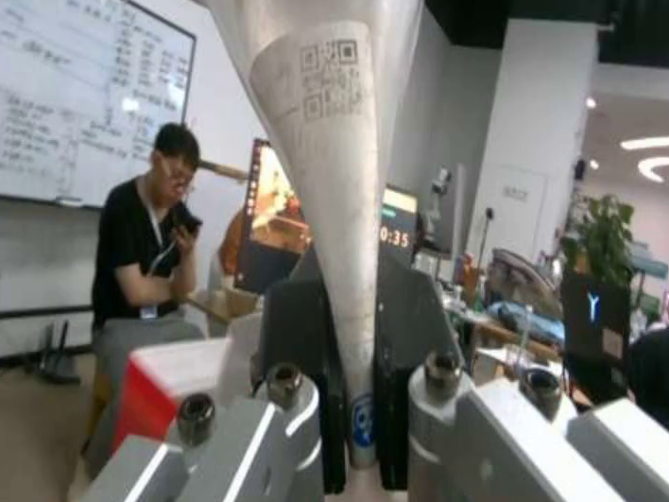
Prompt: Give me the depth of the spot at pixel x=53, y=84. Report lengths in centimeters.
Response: 198.1

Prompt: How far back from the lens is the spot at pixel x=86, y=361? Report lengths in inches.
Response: 100.4

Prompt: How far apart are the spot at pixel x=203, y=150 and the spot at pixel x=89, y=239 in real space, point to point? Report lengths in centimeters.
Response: 81.1

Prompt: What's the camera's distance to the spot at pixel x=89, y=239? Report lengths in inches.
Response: 96.7

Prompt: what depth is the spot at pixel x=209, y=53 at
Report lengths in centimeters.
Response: 280.7

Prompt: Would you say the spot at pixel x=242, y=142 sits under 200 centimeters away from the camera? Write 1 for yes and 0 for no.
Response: 0

